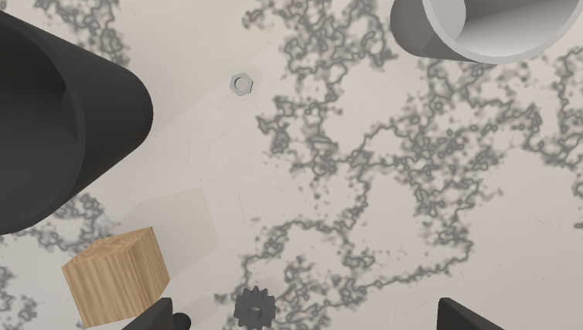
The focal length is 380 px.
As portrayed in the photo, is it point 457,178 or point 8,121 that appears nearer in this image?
point 8,121

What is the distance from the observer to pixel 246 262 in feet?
0.852

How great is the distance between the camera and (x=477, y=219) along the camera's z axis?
10.05 inches

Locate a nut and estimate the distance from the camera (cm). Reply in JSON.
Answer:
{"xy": [233, 83], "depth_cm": 23.0}

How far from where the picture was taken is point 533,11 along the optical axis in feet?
0.573

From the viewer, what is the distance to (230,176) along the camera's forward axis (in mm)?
248

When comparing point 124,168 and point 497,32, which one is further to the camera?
point 124,168

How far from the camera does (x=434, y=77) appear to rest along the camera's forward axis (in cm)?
23.8

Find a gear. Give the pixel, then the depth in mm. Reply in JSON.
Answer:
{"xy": [251, 314], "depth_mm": 260}

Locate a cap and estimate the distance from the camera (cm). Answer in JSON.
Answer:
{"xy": [180, 328], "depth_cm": 25.0}

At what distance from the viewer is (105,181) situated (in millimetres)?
248

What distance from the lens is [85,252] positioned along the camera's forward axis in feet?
0.765

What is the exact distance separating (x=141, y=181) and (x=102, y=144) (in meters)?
0.099

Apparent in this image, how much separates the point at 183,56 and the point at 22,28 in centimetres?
11.1

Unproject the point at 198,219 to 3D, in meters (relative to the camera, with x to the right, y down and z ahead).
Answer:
(-0.063, 0.037, 0.253)

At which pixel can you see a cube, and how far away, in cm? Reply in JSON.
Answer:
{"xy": [117, 277], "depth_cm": 21.7}

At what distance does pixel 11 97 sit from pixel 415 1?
0.207 meters

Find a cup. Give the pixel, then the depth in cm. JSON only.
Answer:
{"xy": [31, 120], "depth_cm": 21.0}

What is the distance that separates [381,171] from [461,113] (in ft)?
0.200

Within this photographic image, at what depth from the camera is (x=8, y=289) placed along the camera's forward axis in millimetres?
262

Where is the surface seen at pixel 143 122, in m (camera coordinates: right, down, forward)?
(-0.086, -0.025, 0.217)
